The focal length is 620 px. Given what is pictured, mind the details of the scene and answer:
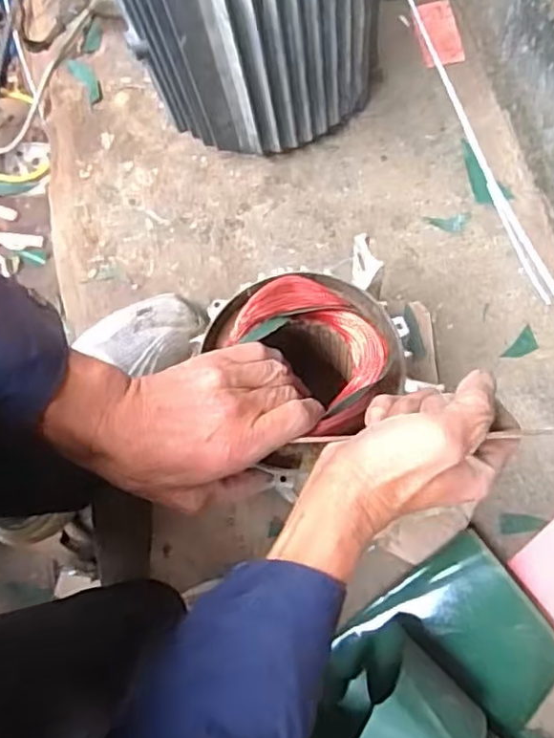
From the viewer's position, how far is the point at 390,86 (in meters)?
0.700

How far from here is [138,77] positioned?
2.432ft

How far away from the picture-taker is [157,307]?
0.601 metres

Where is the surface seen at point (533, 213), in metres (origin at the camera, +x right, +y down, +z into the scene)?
(0.282, -0.173, 0.642)

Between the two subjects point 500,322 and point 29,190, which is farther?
point 29,190

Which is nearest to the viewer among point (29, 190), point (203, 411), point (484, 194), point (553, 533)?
point (203, 411)

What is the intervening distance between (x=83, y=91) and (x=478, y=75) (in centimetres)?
48.1

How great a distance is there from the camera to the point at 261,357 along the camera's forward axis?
42.5cm

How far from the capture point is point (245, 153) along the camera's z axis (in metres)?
0.692

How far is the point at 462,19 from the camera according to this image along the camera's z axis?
702 mm

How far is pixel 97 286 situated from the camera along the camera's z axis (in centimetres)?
68.9

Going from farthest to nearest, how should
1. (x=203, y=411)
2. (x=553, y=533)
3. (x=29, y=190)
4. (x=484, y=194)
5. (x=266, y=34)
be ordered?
1. (x=29, y=190)
2. (x=484, y=194)
3. (x=553, y=533)
4. (x=266, y=34)
5. (x=203, y=411)

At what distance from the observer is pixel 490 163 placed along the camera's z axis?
66.4cm

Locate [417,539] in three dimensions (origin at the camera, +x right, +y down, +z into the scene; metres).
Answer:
(0.130, 0.149, 0.566)

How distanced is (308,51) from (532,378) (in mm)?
382

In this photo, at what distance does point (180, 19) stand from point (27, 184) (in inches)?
19.53

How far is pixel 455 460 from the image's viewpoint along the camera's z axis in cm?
32.6

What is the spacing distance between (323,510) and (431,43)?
2.032 feet

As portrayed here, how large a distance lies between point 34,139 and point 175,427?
72.5 centimetres

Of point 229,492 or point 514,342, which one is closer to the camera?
point 229,492

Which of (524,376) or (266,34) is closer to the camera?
(266,34)

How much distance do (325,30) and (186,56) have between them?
0.419 feet

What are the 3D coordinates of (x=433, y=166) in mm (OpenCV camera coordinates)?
(179, -233, 670)
